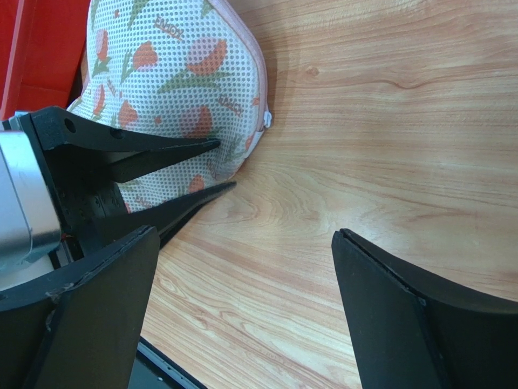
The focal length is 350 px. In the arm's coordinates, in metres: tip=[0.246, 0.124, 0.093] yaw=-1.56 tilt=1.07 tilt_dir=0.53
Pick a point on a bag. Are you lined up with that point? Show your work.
Bag: pixel (176, 81)
Where the gripper would land if lowered straight down: (337, 219)
Error right in the picture ≈ -0.086 m
Error up in the picture ≈ 0.090 m
Picture right, in the arm's axes = (cos(yaw), sin(yaw)) = (cos(-1.56), sin(-1.56)) = (0.011, -1.000)
Picture up, in the arm's axes = (-sin(yaw), cos(yaw)) = (1.000, 0.011)
Move = error right · picture right + error up · picture up = -0.086 · (0.011, -1.000) + 0.090 · (1.000, 0.011) = (0.089, 0.087) m
Goal = tip + move = (0.246, 0.124) + (0.089, 0.087) = (0.335, 0.211) m
Distance to move = √(0.089² + 0.087²) = 0.124 m
Lined up (within 0.02 m)? 0.124 ≥ 0.02, so no
